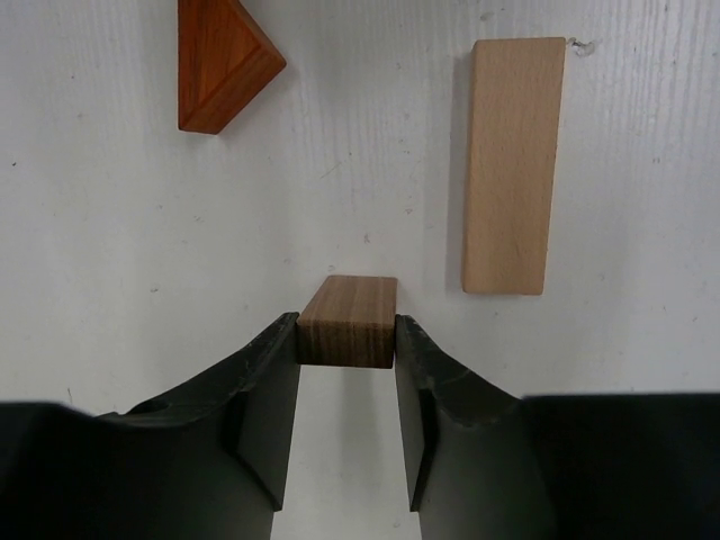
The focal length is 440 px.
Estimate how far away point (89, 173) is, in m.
0.194
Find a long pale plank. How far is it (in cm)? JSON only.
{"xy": [516, 168], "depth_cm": 15.4}
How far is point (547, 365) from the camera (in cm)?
18.5
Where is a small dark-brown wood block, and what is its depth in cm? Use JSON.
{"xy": [347, 321], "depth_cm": 13.4}
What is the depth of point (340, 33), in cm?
16.5
